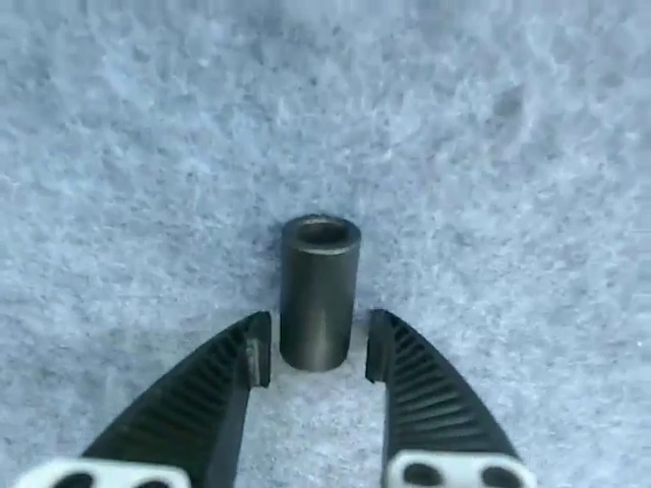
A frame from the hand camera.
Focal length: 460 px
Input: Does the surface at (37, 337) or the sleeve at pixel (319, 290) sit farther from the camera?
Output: The surface at (37, 337) is farther.
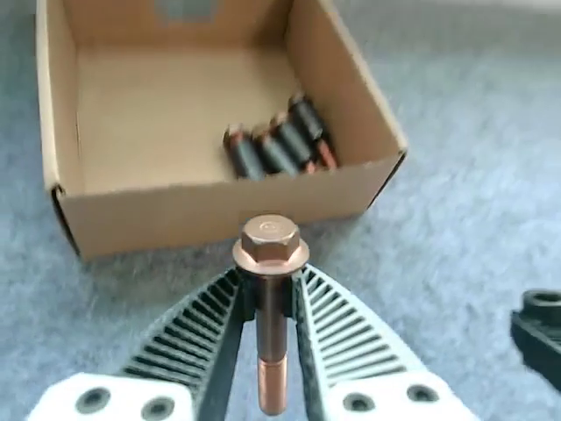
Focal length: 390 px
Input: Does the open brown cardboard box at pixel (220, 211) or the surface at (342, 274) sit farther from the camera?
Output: The surface at (342, 274) is farther.
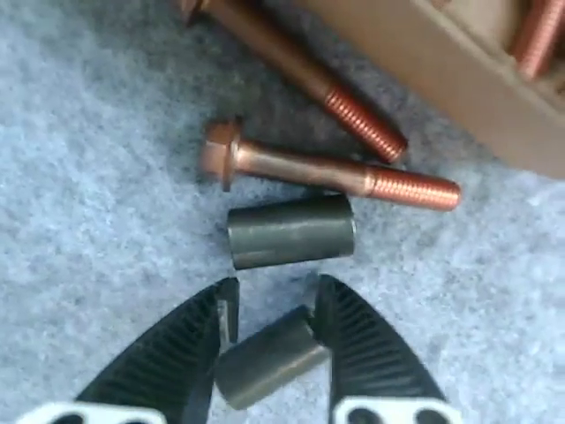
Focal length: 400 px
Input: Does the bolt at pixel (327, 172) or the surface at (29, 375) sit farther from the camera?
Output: The surface at (29, 375) is farther.
